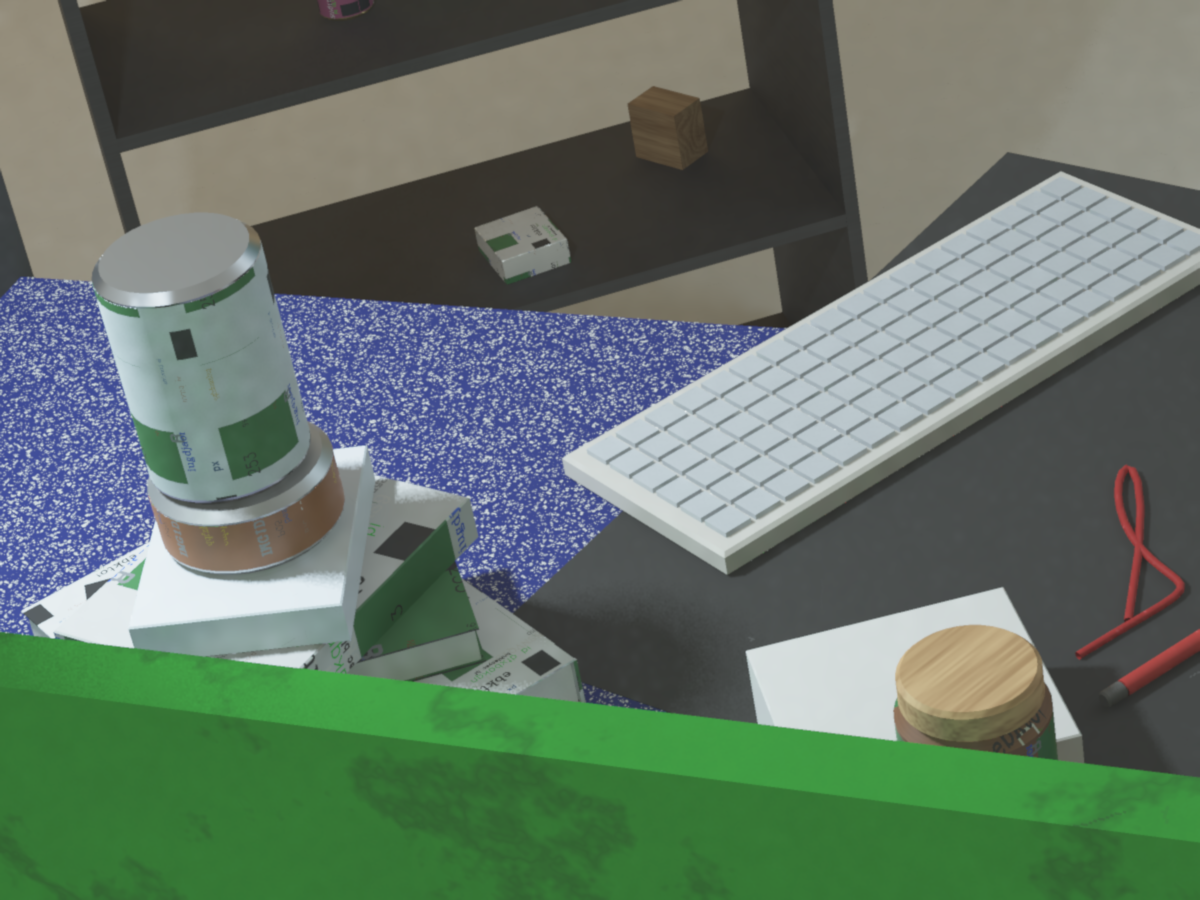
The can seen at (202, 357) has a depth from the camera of 1.26 metres.
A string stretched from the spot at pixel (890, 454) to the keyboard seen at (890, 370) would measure 0.07 metres.
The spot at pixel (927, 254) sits 1.61 metres from the camera.
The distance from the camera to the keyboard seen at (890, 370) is 1.52 metres.
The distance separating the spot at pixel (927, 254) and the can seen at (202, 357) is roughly 0.50 metres.
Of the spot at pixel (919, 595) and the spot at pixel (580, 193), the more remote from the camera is the spot at pixel (580, 193).
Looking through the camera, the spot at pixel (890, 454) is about 1.46 metres away.
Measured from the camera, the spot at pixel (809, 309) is 3.21 metres away.
